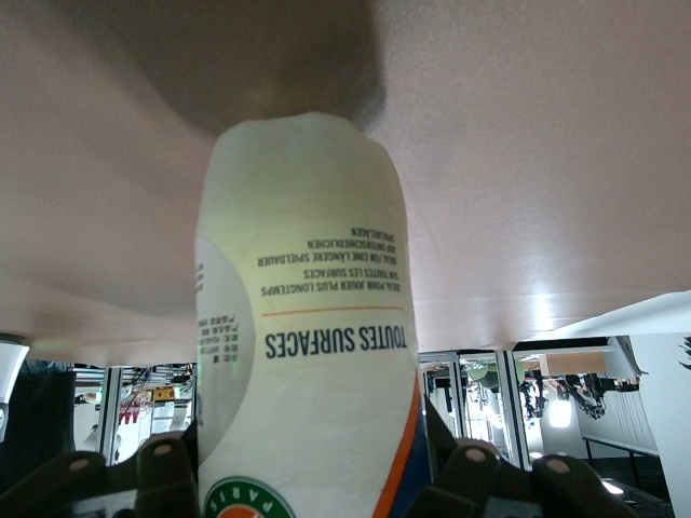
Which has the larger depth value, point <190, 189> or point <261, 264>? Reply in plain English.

Between point <190, 189> and point <261, 264>, the object deeper in the scene is point <190, 189>.

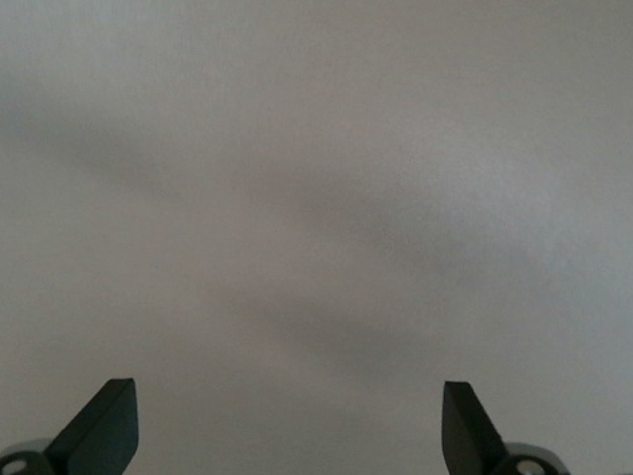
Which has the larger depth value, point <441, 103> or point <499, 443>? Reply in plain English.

Between point <441, 103> and point <499, 443>, the object deeper in the scene is point <441, 103>.

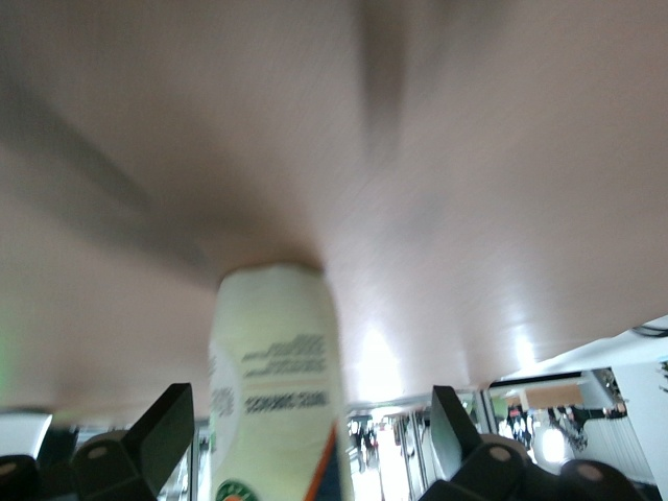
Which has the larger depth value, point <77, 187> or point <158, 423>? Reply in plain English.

Between point <77, 187> and point <158, 423>, the object deeper in the scene is point <77, 187>.

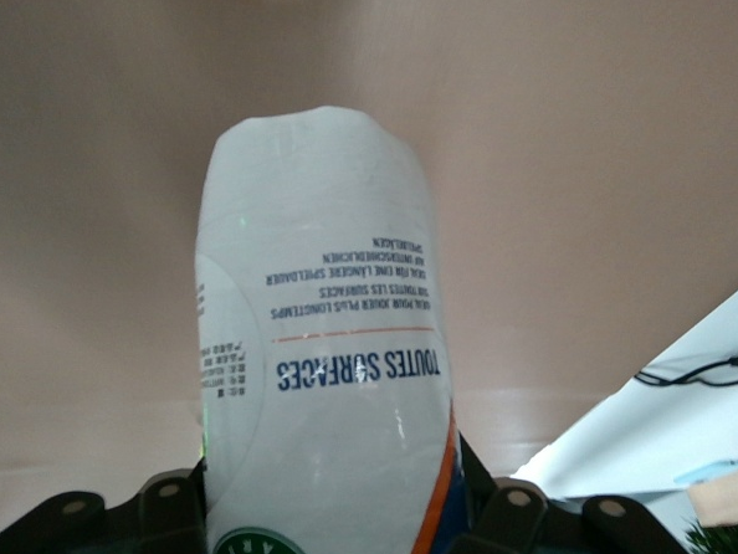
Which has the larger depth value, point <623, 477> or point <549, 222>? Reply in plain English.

Between point <623, 477> and point <549, 222>, the object deeper in the scene is point <623, 477>.

